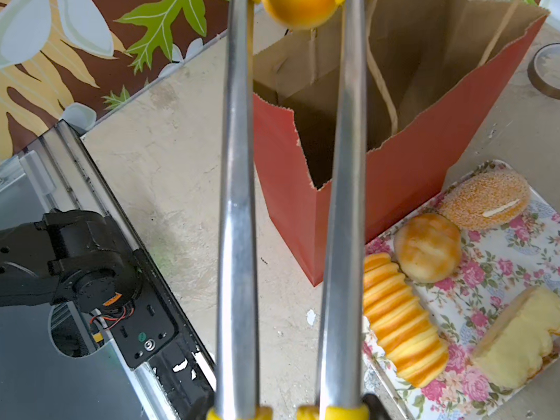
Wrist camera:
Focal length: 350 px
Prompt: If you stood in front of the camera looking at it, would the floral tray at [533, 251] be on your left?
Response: Yes.

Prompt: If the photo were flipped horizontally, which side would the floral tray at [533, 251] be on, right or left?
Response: Left.

